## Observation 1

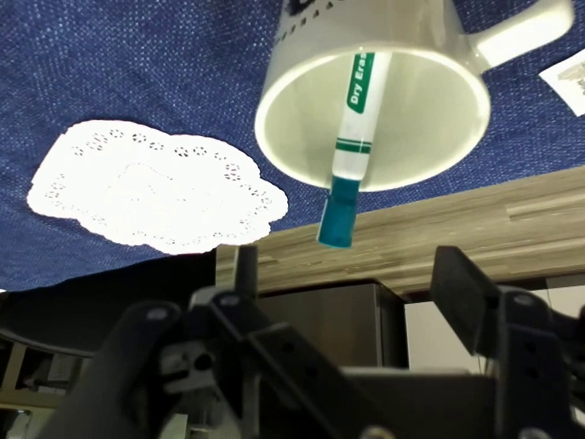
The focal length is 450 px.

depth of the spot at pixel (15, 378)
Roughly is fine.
Its depth is about 289 cm.
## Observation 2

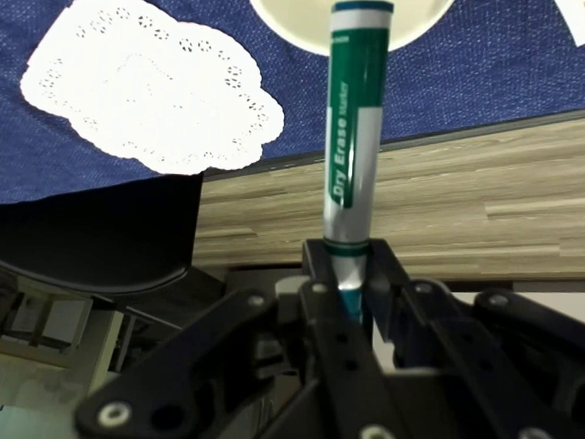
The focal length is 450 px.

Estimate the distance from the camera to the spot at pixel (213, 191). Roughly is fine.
210 cm, roughly.
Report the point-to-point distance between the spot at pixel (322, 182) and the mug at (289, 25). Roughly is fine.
I'd say 168 cm.
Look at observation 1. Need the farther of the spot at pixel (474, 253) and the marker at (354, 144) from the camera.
I think the spot at pixel (474, 253).
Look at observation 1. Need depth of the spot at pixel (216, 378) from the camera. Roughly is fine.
Maybe 12 cm.
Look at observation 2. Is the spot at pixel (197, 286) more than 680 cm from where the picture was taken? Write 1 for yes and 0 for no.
0
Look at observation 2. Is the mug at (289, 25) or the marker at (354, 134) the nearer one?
the marker
